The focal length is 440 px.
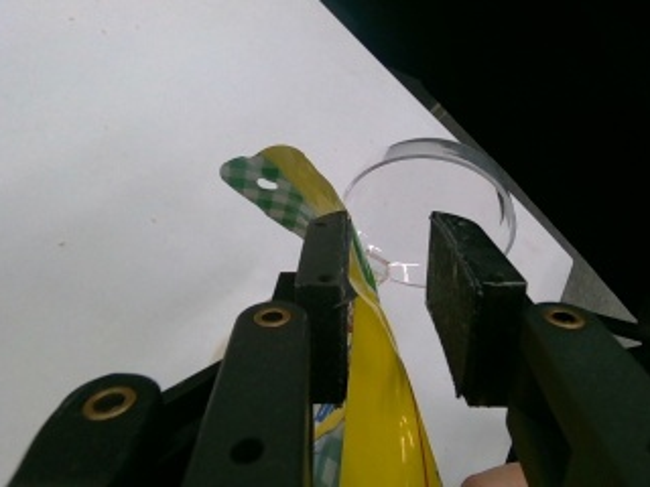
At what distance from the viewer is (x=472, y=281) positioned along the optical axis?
79 mm

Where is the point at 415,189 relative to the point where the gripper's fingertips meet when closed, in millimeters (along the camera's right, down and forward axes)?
(24, -30, 80)

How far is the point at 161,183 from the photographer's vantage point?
0.309 metres

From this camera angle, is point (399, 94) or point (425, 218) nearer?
point (425, 218)

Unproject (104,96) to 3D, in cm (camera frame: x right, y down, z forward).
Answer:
(-15.6, -10.4, 31.6)

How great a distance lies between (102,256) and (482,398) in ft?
0.828

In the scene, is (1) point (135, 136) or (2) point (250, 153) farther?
(2) point (250, 153)

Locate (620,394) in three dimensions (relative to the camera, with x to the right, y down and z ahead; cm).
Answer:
(3.8, 2.0, 5.5)

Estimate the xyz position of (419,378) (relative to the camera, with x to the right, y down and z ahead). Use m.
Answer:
(0.073, 0.105, 0.338)

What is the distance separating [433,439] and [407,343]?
0.236 feet

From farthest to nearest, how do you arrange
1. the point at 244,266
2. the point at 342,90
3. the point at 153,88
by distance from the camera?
the point at 342,90 > the point at 153,88 > the point at 244,266

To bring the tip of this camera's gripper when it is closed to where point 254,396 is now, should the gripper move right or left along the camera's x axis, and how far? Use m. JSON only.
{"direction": "left", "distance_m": 0.025}

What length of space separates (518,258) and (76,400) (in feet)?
1.468

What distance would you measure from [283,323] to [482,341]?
3.7 cm

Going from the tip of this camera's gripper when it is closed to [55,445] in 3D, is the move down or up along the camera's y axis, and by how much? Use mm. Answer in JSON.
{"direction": "down", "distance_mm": 18}

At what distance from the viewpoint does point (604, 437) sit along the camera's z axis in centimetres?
5.0

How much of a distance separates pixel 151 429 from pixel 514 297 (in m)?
0.061

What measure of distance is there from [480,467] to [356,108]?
0.330 m

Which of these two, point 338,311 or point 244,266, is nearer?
point 338,311

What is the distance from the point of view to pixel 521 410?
0.075m

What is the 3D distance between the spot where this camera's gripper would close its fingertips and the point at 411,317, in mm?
257

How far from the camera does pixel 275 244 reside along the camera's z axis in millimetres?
329

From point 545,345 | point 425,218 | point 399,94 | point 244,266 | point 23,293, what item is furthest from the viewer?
point 399,94

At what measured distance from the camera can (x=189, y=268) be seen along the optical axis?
0.294m

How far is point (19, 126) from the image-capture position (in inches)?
11.11

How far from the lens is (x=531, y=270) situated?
1.454 ft

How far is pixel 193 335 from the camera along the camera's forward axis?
27.7 cm
